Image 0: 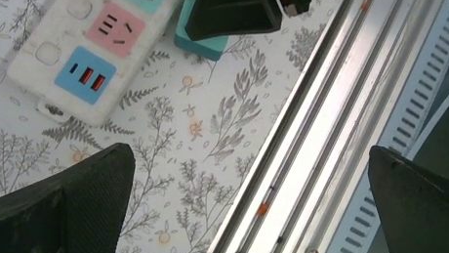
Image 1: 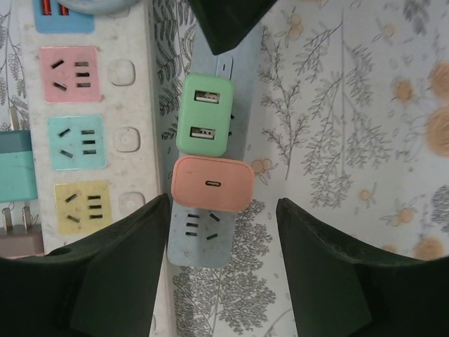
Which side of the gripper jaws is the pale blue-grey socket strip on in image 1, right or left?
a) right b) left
b)
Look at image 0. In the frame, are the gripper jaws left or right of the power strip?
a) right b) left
a)
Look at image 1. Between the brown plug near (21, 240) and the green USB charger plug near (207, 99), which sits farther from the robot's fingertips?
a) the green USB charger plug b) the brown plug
b)
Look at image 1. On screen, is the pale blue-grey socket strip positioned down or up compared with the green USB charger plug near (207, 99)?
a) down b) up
a)
